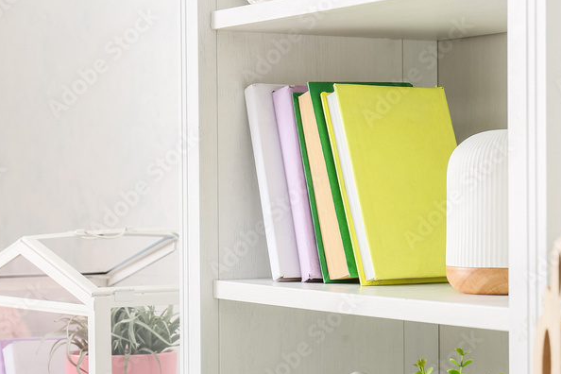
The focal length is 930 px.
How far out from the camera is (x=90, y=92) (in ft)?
7.80

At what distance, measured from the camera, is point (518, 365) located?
83cm

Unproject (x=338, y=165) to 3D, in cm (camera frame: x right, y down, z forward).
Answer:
(7, -3, 119)

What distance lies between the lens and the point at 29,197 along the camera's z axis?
254 centimetres

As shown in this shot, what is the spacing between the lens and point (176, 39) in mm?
2152

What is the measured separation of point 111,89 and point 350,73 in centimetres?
107

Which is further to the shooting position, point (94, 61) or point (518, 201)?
point (94, 61)

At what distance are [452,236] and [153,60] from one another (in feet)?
4.27

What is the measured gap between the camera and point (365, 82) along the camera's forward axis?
4.46 ft

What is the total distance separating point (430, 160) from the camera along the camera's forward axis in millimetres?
1220

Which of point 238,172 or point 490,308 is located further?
point 238,172

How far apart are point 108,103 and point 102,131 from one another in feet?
0.23

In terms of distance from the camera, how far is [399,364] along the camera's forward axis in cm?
139

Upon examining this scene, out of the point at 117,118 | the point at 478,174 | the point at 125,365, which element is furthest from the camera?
the point at 117,118

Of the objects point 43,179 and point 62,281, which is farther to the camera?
point 43,179

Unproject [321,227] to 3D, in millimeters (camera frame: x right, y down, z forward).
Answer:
(54, 52, 1217)

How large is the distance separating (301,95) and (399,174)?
0.57 feet

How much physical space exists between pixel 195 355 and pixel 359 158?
1.17 feet

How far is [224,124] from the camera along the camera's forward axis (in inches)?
51.0

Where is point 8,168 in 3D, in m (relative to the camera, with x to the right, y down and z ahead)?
(-0.74, -0.05, 2.61)

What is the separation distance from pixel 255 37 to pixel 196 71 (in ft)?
0.34

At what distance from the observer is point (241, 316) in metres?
1.30

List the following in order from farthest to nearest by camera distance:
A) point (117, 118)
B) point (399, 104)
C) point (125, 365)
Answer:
point (117, 118) > point (125, 365) > point (399, 104)
